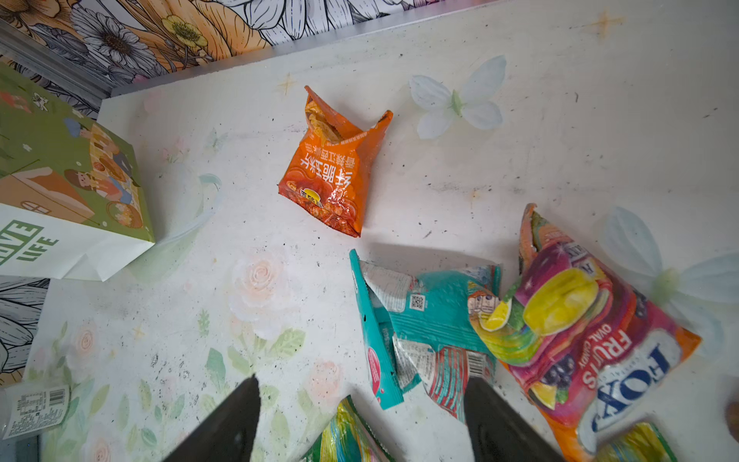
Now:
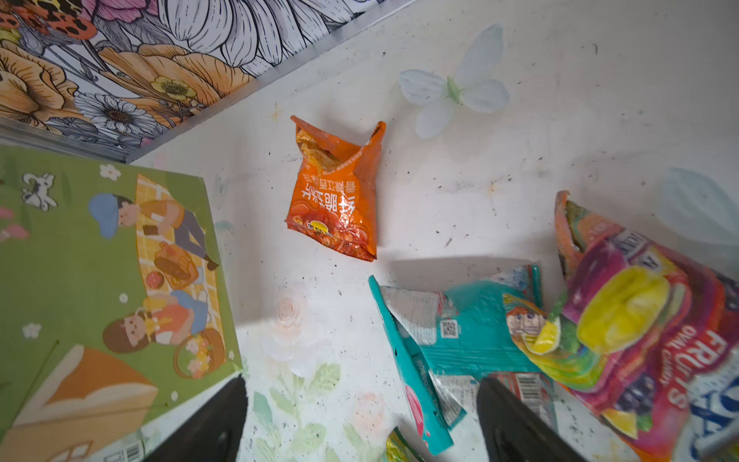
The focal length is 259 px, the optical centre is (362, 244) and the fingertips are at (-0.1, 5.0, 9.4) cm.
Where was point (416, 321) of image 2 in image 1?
[389, 291]
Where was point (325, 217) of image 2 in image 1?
[319, 187]
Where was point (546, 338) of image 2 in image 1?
[498, 315]
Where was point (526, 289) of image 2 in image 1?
[487, 284]
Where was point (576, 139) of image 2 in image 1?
[549, 167]
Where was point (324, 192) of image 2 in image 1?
[324, 162]
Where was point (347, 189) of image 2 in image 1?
[347, 164]
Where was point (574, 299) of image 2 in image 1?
[526, 286]
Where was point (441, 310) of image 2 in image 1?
[412, 288]
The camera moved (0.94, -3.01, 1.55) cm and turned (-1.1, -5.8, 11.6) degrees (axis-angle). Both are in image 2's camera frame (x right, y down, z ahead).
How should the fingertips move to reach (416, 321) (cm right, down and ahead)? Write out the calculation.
In image 1: (389, 291)
Lens distortion: small
With the camera's turn undone = (389, 291) rotated by (1.1, 5.8, -11.6) degrees = (424, 278)
Shift in y = 278 − 321 = -43 px
Pixels from centre = 278 − 244 = 34 px
Depth = (focal length × move down − pixels from centre × move ahead) / shift = (259 × (-3.01) − 34 × 1.55) / (-43) = (-779.59 − 52.7) / (-43) = -832.29 / (-43) = 19.4 cm
Right of the camera ≈ 4.0 cm
Down from the camera ≈ 5.4 cm
Offset = (right, down, depth) − fingertips = (4.0, 5.4, 19.4) − (-0.1, 5.0, 9.4) = (4.1, 0.4, 10.0) cm
If I closed now, would that point be between the fingertips? no
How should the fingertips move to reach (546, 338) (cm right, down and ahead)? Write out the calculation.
In image 1: (498, 315)
Lens distortion: small
With the camera's turn undone = (498, 315) rotated by (1.1, 5.8, -11.6) degrees = (545, 281)
Shift in y = 281 − 338 = -57 px
Pixels from centre = 281 − 244 = 37 px
Depth = (focal length × move down − pixels from centre × move ahead) / shift = (259 × (-3.01) − 37 × 1.55) / (-57) = (-779.59 − 57.35) / (-57) = -836.94 / (-57) = 14.7 cm
Right of the camera ≈ 10.5 cm
Down from the camera ≈ 5.0 cm
Offset = (right, down, depth) − fingertips = (10.5, 5.0, 14.7) − (-0.1, 5.0, 9.4) = (10.6, 0.0, 5.3) cm
If I closed now, would that point be between the fingertips? no
